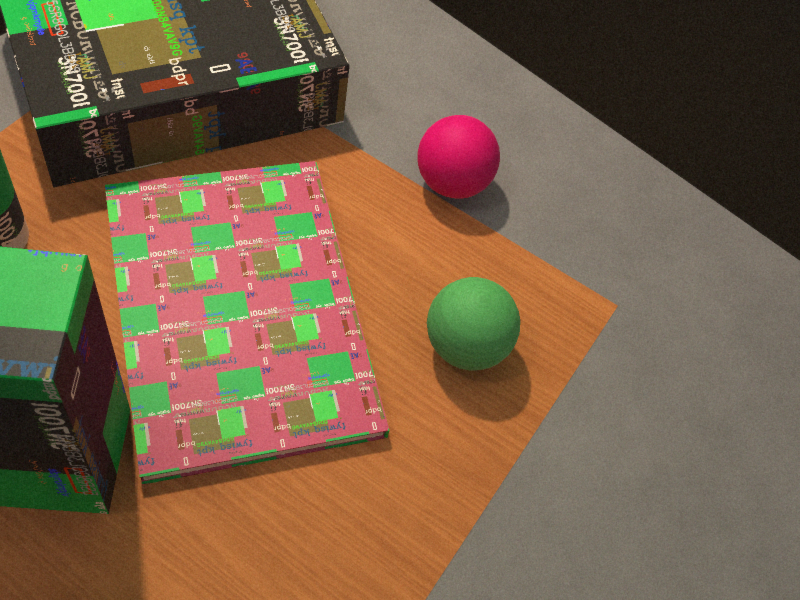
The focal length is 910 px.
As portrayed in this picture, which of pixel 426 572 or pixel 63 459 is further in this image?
pixel 426 572

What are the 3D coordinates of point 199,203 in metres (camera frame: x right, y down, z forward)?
(-0.132, -0.063, 0.597)

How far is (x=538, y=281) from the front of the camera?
61.3 centimetres

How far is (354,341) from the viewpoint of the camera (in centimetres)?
55.6

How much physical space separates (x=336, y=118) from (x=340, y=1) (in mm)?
136

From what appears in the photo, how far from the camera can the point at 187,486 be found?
1.661ft

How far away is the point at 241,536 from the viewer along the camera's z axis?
0.495 m

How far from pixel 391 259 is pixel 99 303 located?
0.747 feet

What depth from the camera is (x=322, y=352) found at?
549 mm

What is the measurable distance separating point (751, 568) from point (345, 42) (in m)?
0.472

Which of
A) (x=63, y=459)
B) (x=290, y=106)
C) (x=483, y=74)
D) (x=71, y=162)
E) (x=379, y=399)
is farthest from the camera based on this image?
(x=483, y=74)

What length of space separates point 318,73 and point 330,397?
0.739 ft

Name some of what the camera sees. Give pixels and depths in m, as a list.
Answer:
- ball (458,156): 0.597 m

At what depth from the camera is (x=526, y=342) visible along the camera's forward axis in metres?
0.586

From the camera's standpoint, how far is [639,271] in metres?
0.629

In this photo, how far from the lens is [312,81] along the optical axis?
2.028 ft

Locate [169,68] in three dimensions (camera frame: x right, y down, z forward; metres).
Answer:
(-0.151, -0.151, 0.595)

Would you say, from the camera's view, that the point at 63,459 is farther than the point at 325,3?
No
